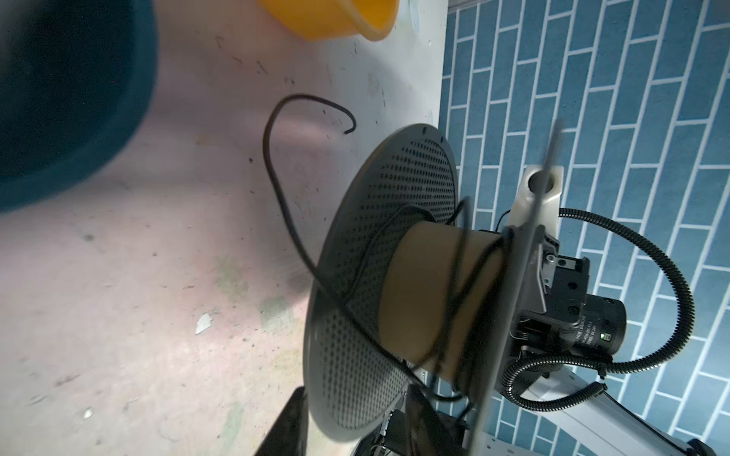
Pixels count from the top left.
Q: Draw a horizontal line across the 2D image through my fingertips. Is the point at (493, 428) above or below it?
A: Below.
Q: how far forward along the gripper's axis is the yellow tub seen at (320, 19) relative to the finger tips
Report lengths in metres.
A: Around 0.146 metres.
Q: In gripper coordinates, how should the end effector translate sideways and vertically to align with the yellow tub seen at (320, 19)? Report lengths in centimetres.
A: Left: 1.9 centimetres; up: 13.7 centimetres.
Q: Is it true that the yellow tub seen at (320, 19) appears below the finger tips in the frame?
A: No.
